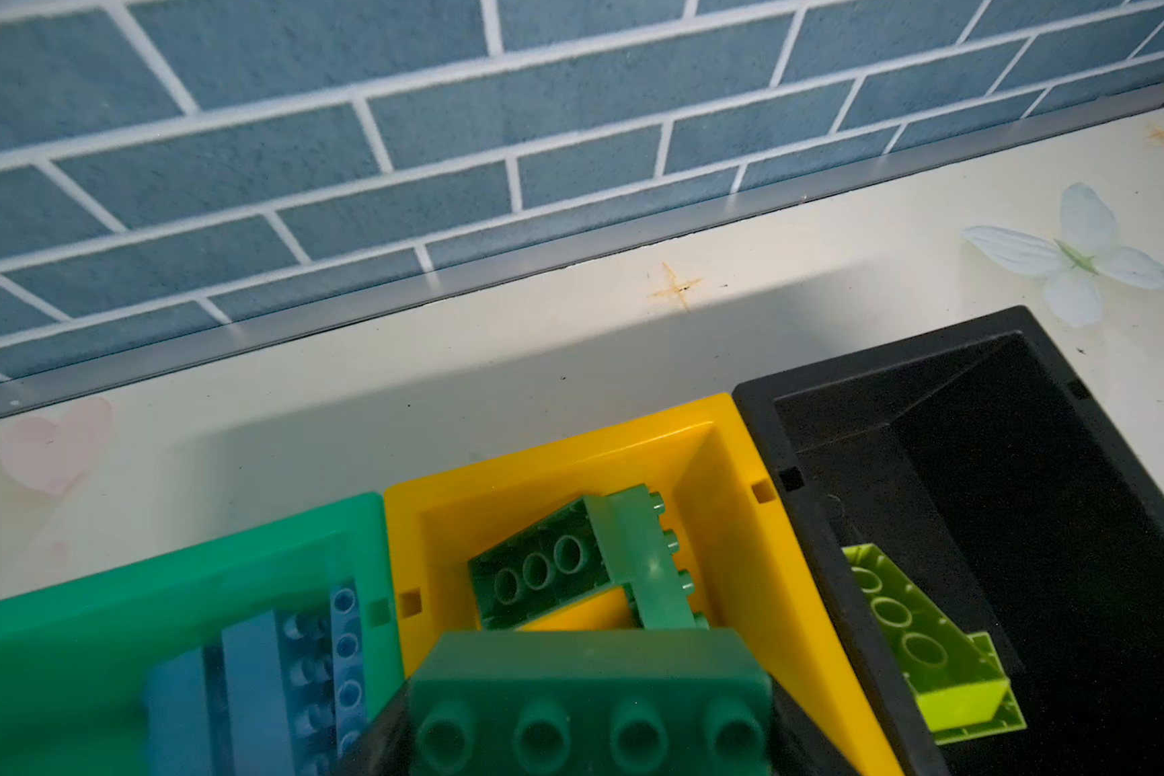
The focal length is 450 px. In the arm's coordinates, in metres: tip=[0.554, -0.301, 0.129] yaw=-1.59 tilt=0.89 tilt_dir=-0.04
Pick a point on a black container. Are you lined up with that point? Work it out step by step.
Black container: pixel (943, 446)
Spot straight below the gripper: (576, 672)
Offset right in the picture: about 0.169 m
Offset up in the picture: about 0.087 m
Picture right, in the arm's axes = (cos(yaw), sin(yaw)) = (cos(-1.59), sin(-1.59)) = (-0.019, -1.000)
Picture up, in the arm's axes = (-sin(yaw), cos(yaw)) = (1.000, -0.019)
Move = offset right * picture right + offset up * picture up = 0.169 * (-0.019, -1.000) + 0.087 * (1.000, -0.019) = (0.084, -0.171) m
Goal = tip + move = (0.554, -0.301) + (0.084, -0.171) = (0.638, -0.472) m
Distance to move = sqrt(0.084^2 + (-0.171)^2) = 0.191 m
Lined up (within 0.02 m)? 0.191 >= 0.02, so no
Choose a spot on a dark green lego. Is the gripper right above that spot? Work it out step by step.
Dark green lego: pixel (602, 544)
Spot straight below the gripper: (576, 672)
Offset right in the picture: about 0.008 m
Offset up in the picture: about 0.039 m
Picture right, in the arm's axes = (cos(yaw), sin(yaw)) = (cos(-1.59), sin(-1.59)) = (-0.019, -1.000)
Picture up, in the arm's axes = (-sin(yaw), cos(yaw)) = (1.000, -0.019)
Move = offset right * picture right + offset up * picture up = 0.008 * (-0.019, -1.000) + 0.039 * (1.000, -0.019) = (0.039, -0.009) m
Goal = tip + move = (0.554, -0.301) + (0.039, -0.009) = (0.593, -0.310) m
Distance to move = sqrt(0.039^2 + (-0.009)^2) = 0.040 m
Lined up (within 0.02 m)? 0.040 >= 0.02, so no
